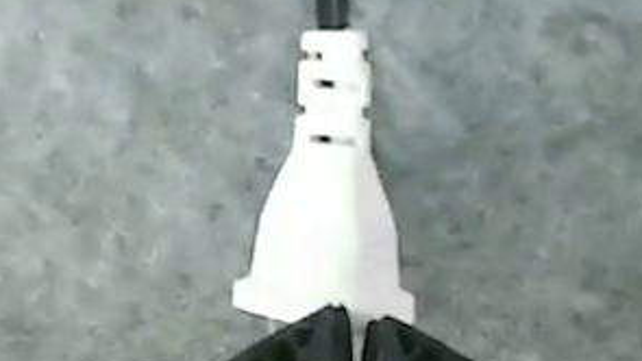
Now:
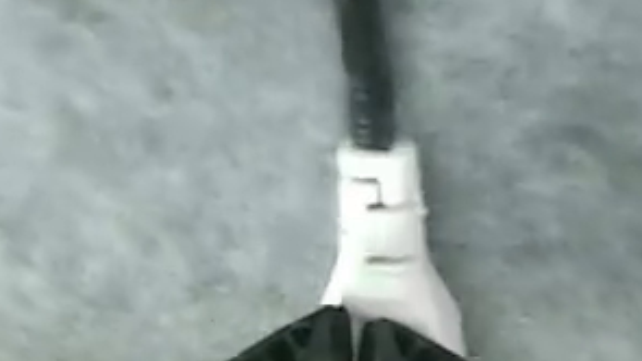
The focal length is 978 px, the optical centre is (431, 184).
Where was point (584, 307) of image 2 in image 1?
[619, 191]
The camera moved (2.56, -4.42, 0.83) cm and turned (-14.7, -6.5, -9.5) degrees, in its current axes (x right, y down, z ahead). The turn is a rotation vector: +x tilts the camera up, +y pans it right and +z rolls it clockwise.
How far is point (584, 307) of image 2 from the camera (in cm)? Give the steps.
Same point in image 1: (619, 191)
Lens distortion: small
With the camera's turn undone = (619, 191) rotated by (14.7, 6.5, 9.5) degrees = (762, -25)
Disparity in y = -25 - 307 = -332 px
Pixels from centre = -25 - 184 = -209 px
Depth = (focal length * move down - pixels from centre * move ahead) / disparity = (978 * (-4.42) - (-209) * 0.83) / (-332) = (-4322.76 - (-173.47)) / (-332) = -4149.29 / (-332) = 12.5 cm
